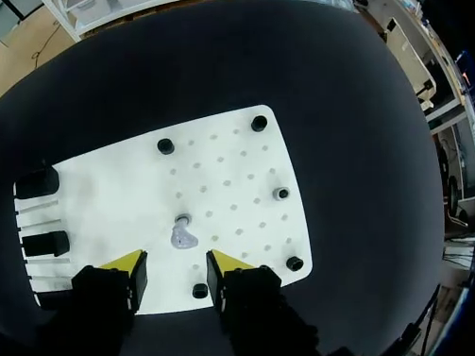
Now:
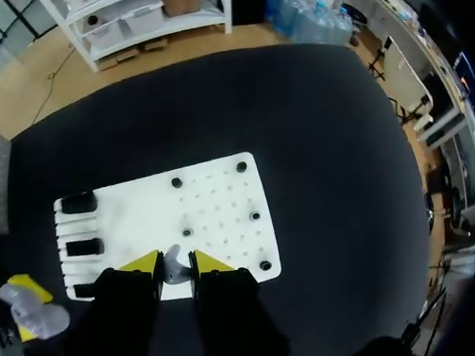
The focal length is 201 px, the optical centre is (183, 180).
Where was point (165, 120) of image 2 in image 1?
[150, 67]
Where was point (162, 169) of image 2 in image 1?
[147, 129]
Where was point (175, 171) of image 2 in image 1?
[164, 130]
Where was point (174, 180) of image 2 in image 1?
[162, 143]
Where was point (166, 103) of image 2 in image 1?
[152, 48]
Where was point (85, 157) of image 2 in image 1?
[49, 123]
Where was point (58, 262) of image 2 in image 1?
[21, 260]
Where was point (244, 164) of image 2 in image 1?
[262, 119]
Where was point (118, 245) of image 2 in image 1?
[88, 239]
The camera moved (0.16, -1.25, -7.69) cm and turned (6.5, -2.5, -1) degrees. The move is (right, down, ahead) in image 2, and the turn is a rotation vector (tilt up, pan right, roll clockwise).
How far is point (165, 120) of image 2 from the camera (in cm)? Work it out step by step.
Same point in image 1: (150, 67)
Lens distortion: too large to triangulate
Estimated depth ≈ 27.4 cm
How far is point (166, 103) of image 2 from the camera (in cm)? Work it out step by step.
Same point in image 1: (152, 48)
Lens distortion: too large to triangulate
Estimated depth ≈ 28.1 cm
